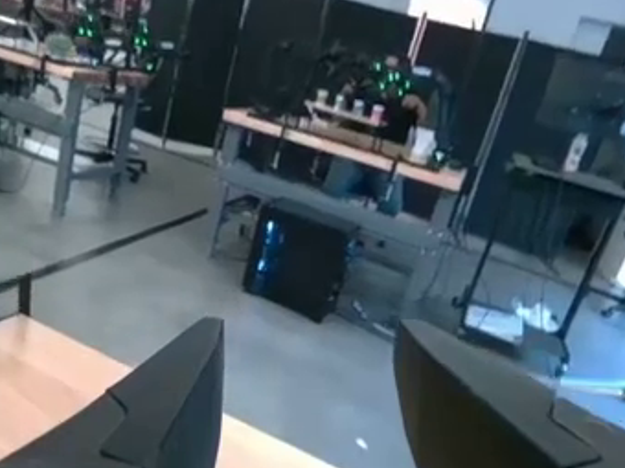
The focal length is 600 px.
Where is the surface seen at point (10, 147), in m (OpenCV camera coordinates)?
(-2.046, -0.586, 3.816)

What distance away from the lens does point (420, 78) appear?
3275 millimetres

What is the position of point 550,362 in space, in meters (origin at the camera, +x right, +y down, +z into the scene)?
(1.192, 0.652, 3.100)

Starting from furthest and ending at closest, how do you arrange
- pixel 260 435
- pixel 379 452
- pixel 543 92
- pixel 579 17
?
pixel 579 17 > pixel 543 92 > pixel 379 452 > pixel 260 435

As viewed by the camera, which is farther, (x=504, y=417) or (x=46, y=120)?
(x=46, y=120)

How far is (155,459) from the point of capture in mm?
61

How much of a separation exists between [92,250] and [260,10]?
8.128ft

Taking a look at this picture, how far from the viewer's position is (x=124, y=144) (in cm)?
405.7

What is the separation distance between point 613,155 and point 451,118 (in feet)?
2.641

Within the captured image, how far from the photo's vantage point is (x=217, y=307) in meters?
2.809

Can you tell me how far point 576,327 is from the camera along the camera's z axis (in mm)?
3866

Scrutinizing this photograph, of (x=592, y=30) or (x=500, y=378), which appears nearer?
(x=500, y=378)

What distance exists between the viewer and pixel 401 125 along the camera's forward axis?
10.763 ft

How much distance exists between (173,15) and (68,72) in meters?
1.389

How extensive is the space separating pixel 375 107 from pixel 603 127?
1090 mm

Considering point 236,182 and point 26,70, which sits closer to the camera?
point 236,182

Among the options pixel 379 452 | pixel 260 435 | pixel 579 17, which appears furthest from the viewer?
pixel 579 17

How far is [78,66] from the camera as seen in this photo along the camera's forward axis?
3.347 metres

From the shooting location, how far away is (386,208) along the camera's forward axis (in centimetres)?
321.6

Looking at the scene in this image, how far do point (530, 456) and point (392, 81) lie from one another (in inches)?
129.56

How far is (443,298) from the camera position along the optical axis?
3.501 m

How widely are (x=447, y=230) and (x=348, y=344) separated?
779 millimetres

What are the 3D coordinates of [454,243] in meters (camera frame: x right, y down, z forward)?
(0.785, 0.053, 3.408)
